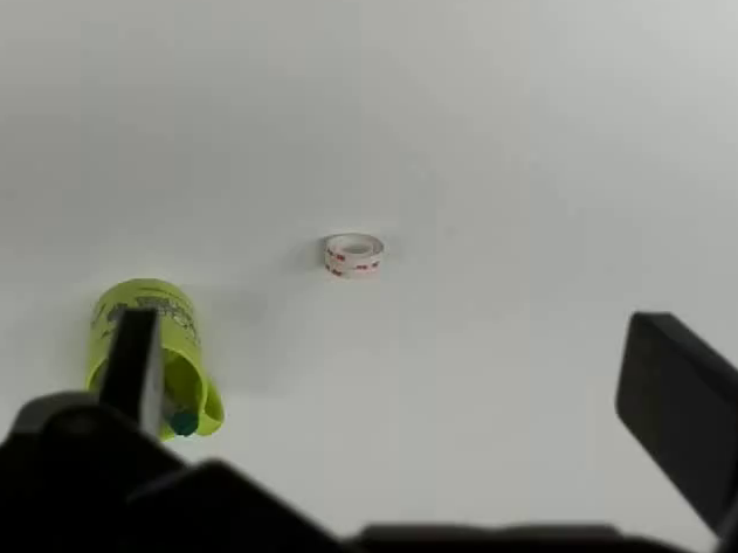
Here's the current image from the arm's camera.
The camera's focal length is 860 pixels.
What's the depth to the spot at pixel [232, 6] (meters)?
0.565 meters.

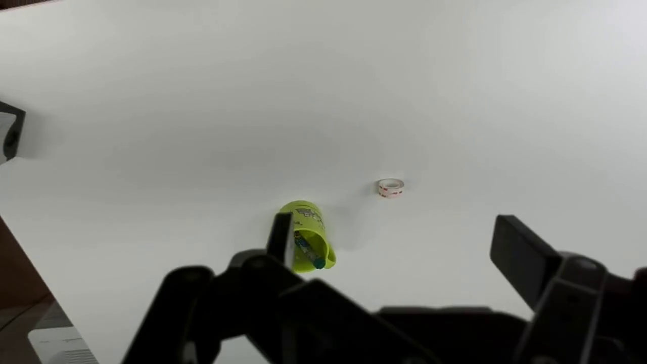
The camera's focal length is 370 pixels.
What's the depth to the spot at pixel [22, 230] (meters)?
0.624 meters.

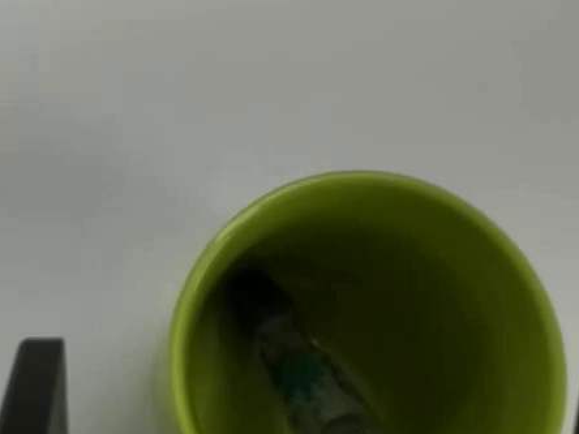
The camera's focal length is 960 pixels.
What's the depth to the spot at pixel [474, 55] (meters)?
0.333 meters.

